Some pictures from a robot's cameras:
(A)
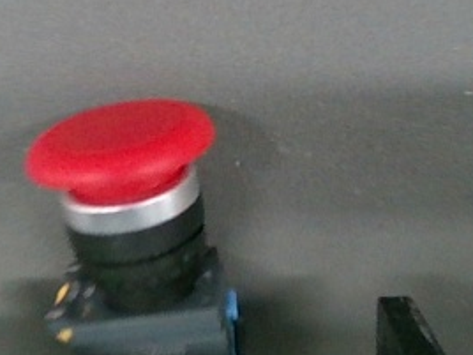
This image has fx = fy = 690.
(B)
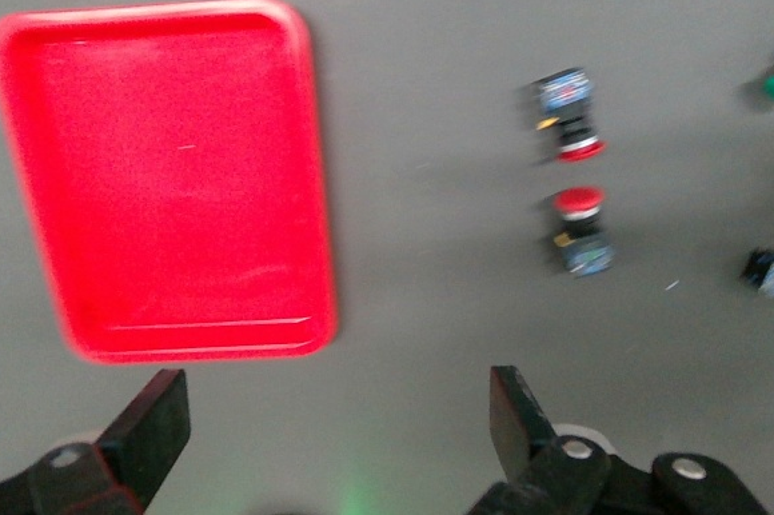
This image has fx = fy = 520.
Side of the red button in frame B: right.
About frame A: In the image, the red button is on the left.
